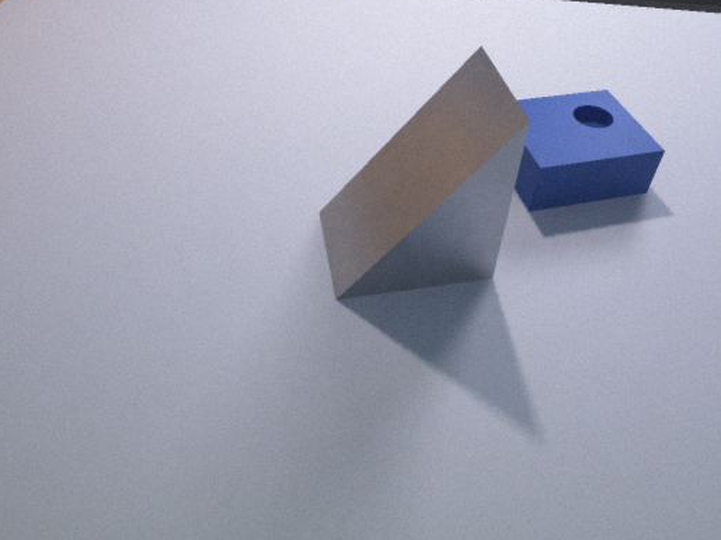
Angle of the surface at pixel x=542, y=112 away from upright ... 90°
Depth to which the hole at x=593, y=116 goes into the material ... 1.5 centimetres
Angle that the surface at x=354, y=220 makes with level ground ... 50°
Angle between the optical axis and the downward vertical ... 42°
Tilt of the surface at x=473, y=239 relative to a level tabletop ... 90°
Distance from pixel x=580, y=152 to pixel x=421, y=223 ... 19.8 centimetres
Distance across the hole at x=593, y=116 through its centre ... 3.9 centimetres
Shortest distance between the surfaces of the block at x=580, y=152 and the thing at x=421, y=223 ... 6.0 centimetres
